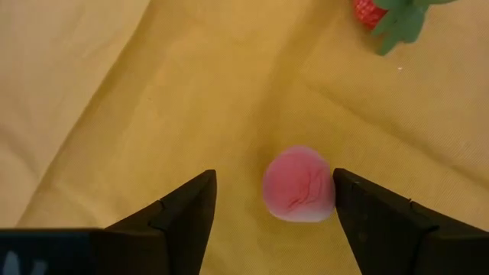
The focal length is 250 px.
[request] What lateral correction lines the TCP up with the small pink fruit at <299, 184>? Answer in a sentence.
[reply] The off-center distance of the small pink fruit at <299, 184> from the gripper centerline is 0.4 inches right.
